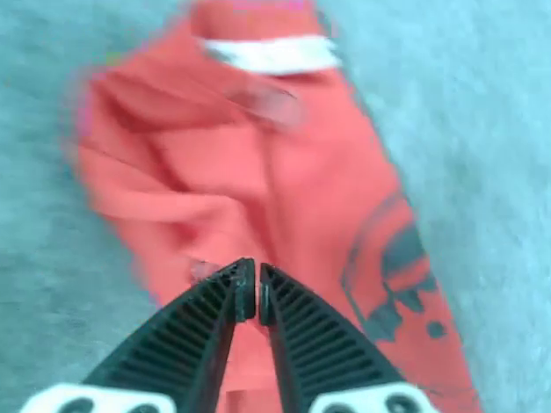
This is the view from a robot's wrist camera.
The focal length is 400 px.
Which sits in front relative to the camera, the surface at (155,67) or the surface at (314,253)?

surface at (155,67)

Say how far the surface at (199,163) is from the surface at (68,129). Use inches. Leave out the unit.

2.3

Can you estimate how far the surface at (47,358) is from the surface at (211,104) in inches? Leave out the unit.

6.1

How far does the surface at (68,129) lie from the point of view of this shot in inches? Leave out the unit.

7.1

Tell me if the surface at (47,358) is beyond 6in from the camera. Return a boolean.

true

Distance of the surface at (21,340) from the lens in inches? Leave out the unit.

8.0

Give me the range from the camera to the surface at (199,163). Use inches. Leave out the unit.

7.4

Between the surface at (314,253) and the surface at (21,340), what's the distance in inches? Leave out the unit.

6.1

